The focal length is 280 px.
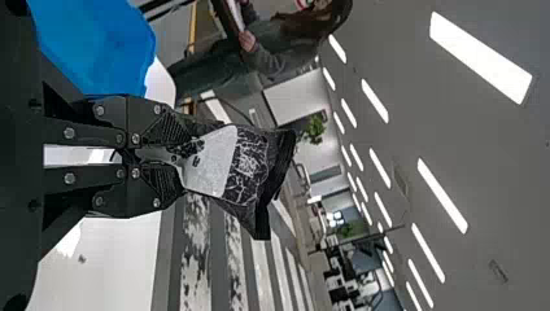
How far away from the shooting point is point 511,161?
8.227ft

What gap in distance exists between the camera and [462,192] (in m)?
3.495

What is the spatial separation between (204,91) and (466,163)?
10.102ft

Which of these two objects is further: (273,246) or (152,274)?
(273,246)

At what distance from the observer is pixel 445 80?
3.119 meters

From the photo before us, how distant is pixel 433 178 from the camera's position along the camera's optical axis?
13.473 feet

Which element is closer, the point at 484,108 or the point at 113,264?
the point at 113,264

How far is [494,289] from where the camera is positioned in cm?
343.8

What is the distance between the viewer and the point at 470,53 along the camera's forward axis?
246.9cm

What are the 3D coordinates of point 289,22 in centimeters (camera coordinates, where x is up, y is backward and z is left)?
(76.8, -163.3, -6.4)

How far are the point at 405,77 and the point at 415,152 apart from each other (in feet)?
4.019

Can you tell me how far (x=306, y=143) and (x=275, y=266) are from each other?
5.245 metres

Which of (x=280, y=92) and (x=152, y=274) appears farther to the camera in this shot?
(x=280, y=92)

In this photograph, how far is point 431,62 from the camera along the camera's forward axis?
3295mm

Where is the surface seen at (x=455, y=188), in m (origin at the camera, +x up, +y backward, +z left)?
(-0.445, -3.628, -2.298)

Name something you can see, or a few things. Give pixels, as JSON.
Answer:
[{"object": "packet", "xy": [244, 166]}]

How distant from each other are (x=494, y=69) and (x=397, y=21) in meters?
1.893

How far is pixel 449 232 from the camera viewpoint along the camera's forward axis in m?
4.183
